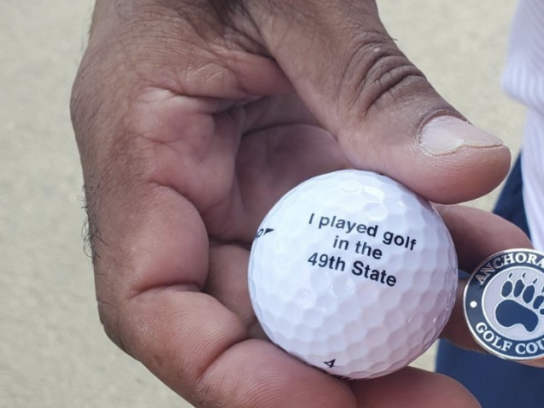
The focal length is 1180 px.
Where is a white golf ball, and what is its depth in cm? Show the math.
Position in the image: (353, 274)
Endpoints: (260, 224), (445, 323)
Size in pixels = √((445 − 260)² + (323 − 224)²) = 210 px
Actual size ≈ 4.3 cm
Distance = focal length × actual size ÷ size in pixels = 1180 × 4.3 ÷ 210 = 24.2 cm
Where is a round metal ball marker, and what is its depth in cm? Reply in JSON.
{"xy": [521, 305], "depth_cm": 24.3}
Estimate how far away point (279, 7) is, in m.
0.254
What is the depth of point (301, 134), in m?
0.298
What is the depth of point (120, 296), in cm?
25.0
